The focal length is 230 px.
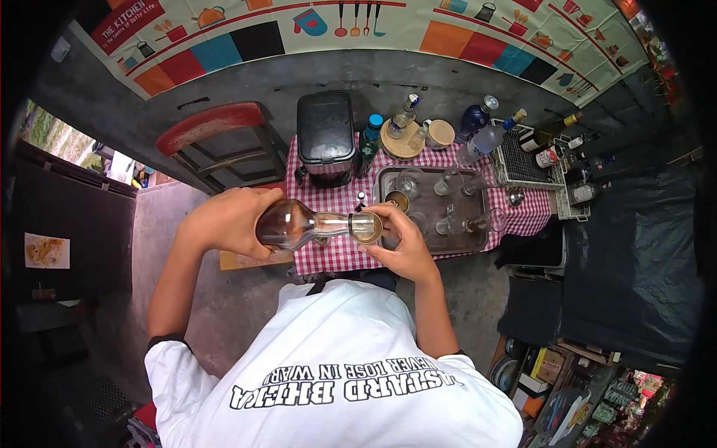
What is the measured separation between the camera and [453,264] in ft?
4.499

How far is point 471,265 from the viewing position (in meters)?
1.413

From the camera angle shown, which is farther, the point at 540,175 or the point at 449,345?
the point at 540,175

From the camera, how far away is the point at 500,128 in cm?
54.1

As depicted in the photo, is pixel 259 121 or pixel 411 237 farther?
pixel 259 121

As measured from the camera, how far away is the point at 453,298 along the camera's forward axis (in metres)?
1.408

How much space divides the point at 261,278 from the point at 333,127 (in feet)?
3.643

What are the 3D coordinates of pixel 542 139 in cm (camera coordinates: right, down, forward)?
(72.0, -33.7, 64.7)

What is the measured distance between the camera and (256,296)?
1.326 meters

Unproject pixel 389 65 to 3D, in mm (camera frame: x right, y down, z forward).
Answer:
(73, -395, 469)

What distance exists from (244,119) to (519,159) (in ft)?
3.380

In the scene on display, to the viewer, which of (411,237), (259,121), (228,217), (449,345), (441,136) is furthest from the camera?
(441,136)

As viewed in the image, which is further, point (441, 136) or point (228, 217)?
point (441, 136)

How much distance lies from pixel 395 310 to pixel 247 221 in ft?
1.153

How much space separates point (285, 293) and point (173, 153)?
2.099 feet

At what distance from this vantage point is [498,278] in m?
1.419

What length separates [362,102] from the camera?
2.071 feet

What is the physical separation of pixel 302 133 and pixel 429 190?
0.464 metres

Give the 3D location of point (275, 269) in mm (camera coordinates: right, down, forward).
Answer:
(-491, 261, 1269)

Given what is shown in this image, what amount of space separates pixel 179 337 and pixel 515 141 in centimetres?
118.5

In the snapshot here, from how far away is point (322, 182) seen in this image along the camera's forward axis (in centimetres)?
71.5

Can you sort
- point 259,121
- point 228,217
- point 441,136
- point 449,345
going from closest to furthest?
point 228,217
point 449,345
point 259,121
point 441,136

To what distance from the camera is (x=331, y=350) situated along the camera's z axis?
0.255 meters
